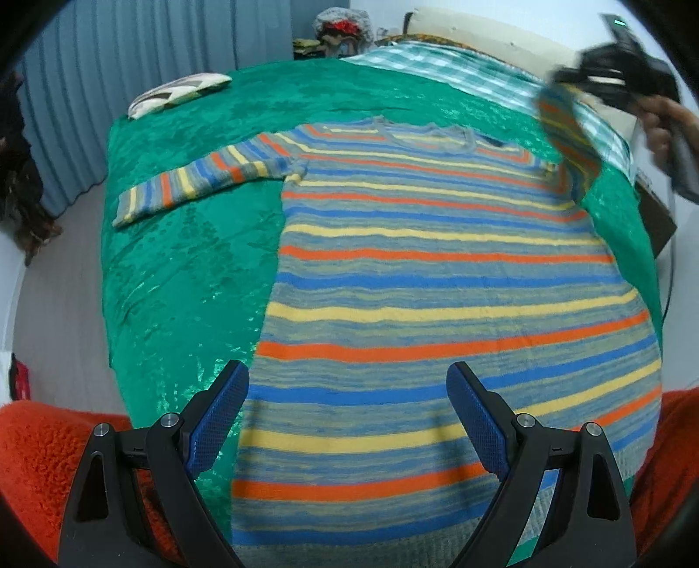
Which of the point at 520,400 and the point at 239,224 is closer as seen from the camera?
the point at 520,400

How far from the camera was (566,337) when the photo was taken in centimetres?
15.4

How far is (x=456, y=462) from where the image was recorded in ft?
0.379

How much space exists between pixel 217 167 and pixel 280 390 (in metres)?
0.278

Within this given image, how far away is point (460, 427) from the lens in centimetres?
12.8

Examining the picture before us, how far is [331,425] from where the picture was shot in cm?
13.1

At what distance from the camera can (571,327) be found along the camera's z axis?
15.8 centimetres

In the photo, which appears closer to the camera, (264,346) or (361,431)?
(361,431)

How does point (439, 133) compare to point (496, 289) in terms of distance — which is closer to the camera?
point (496, 289)

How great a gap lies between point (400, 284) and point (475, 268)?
0.067 metres

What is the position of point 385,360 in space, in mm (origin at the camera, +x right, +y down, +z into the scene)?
(23, 41, 154)

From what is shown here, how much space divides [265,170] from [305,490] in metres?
0.295

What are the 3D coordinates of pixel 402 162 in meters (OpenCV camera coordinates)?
(0.072, -0.159, 0.306)

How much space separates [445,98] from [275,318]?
802 mm

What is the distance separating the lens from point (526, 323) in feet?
0.542

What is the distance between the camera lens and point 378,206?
244 millimetres

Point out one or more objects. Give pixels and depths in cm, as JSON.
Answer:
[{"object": "green bedspread", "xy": [184, 271], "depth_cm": 19.4}]

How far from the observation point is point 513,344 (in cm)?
15.6
